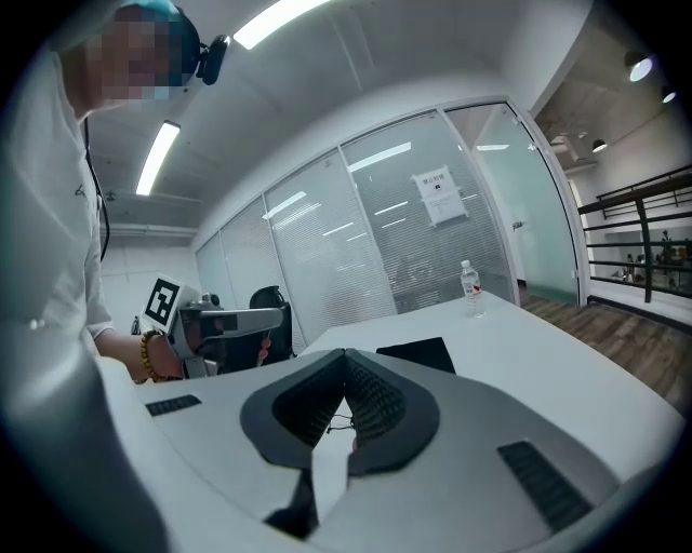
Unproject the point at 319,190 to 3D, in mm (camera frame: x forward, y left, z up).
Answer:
(1589, 278, 862)

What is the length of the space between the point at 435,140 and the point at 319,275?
1739 millimetres

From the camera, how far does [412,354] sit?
0.468m

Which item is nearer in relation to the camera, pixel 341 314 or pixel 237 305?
pixel 341 314

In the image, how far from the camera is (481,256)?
1.144 meters

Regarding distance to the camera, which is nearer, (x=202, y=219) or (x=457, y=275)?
(x=457, y=275)

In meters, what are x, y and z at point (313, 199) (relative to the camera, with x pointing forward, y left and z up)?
(1.620, 0.350, 0.780)

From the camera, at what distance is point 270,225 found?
184.0 centimetres

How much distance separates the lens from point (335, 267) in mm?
1595

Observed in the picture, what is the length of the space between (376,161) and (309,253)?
3.708ft

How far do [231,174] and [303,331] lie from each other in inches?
104.17

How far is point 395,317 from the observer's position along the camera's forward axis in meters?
0.908

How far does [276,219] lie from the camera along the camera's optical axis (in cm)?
180.5

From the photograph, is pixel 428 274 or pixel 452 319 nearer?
pixel 452 319

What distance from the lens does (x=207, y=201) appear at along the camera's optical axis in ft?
7.826

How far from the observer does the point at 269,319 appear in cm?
18.7

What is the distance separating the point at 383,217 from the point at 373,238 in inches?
8.02

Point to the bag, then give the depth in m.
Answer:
(417, 354), 0.457 m
